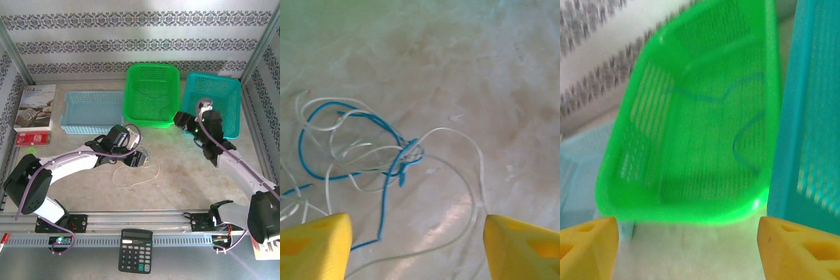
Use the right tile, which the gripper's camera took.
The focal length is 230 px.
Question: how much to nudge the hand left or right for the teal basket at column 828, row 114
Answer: 13.3 centimetres right

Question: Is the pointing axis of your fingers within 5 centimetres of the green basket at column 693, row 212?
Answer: no

